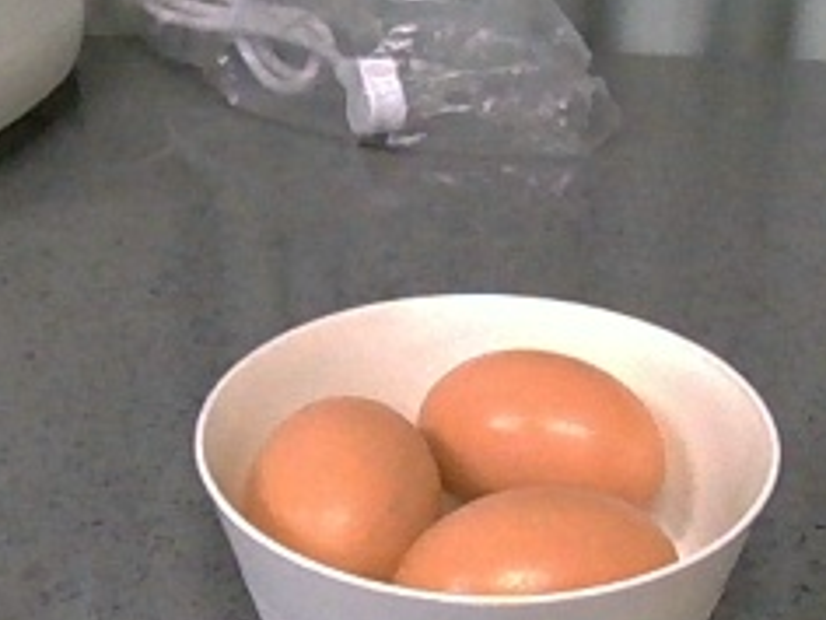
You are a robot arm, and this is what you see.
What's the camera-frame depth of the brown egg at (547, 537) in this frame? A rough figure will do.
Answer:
About 10in
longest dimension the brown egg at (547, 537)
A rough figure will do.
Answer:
About 2in
